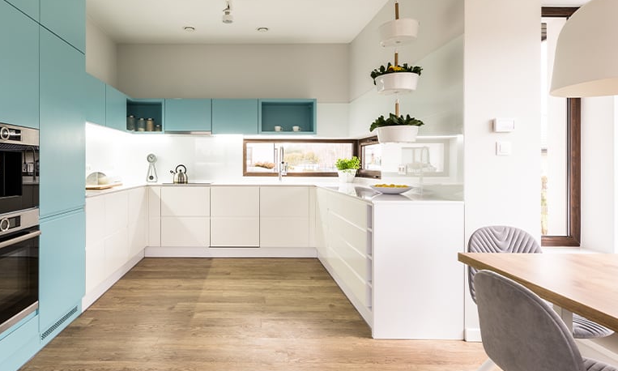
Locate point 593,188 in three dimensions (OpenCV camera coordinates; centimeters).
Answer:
(205, 1, 287)

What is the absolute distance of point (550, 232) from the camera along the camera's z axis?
302 cm

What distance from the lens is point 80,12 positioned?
2501 millimetres

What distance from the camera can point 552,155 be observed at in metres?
3.01

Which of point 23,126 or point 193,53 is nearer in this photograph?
point 23,126

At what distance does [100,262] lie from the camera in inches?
120

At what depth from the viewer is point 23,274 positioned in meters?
1.93

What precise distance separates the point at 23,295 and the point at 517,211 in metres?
2.93

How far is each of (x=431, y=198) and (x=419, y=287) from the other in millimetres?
593

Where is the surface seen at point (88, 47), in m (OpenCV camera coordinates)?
(-2.40, -1.51, 3.91)

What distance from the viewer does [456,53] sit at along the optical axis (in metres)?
2.53

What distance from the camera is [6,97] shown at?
5.72ft

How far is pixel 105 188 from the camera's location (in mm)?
3429

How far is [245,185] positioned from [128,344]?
2.41 meters

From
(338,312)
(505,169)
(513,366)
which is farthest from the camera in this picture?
(338,312)

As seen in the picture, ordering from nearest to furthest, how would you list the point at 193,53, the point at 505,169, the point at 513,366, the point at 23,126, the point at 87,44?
the point at 513,366 < the point at 23,126 < the point at 505,169 < the point at 87,44 < the point at 193,53

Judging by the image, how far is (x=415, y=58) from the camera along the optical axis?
310 centimetres

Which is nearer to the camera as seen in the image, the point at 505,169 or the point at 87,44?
the point at 505,169

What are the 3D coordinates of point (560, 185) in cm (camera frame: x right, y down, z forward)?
(190, -1, 300)

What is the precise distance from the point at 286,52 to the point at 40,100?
11.2 feet

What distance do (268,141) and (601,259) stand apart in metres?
3.98

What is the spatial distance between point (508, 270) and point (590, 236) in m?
1.96

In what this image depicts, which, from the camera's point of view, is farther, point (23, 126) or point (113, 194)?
point (113, 194)
